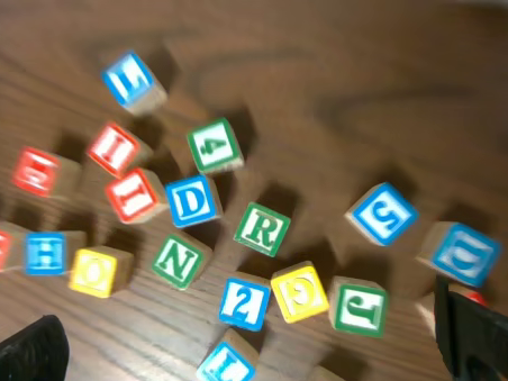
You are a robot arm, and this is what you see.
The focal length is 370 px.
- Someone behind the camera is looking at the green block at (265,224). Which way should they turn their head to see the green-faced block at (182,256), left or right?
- left
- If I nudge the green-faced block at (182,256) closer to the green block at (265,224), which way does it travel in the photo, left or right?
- right
